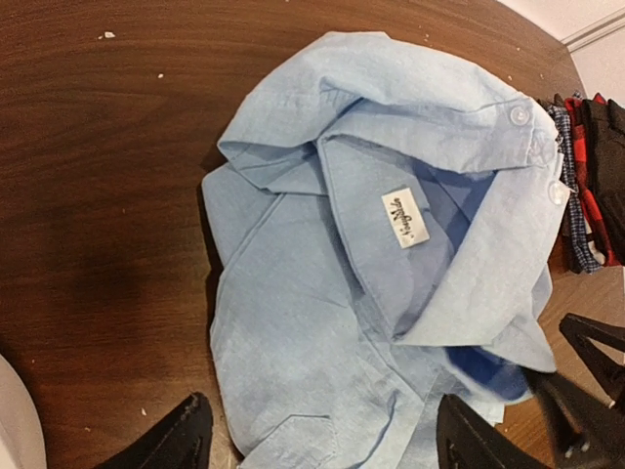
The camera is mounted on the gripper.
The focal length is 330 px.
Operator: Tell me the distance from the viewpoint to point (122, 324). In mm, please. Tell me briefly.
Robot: Maybe 152 mm.
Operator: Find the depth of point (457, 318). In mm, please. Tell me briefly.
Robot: 144 mm from the camera.
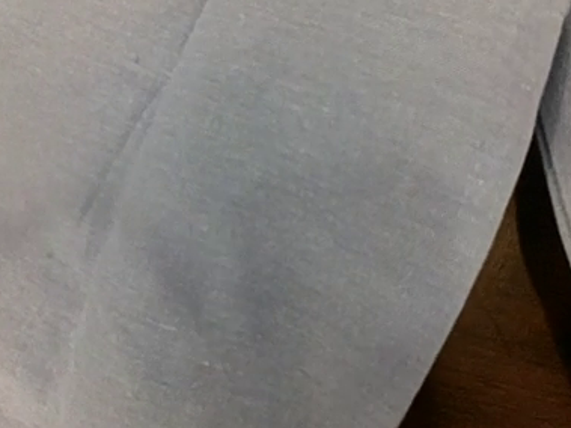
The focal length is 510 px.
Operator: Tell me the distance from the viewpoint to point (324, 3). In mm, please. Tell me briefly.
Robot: Maybe 103 mm.
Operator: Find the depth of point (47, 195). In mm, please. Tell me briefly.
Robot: 118 mm from the camera.
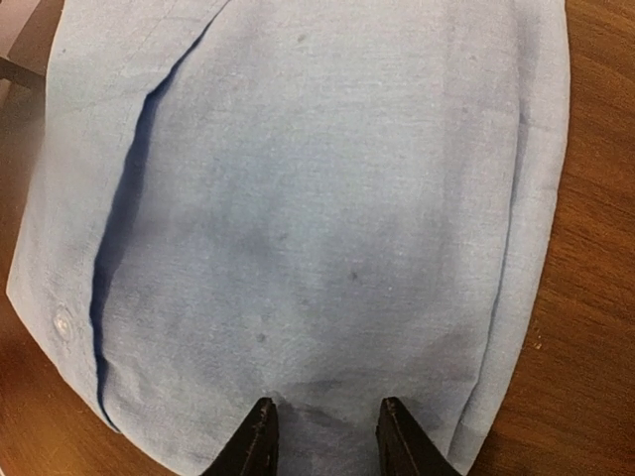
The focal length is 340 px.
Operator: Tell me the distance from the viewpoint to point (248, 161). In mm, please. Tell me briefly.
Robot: Maybe 109 mm.
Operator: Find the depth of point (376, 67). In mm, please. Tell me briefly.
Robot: 99 mm from the camera.
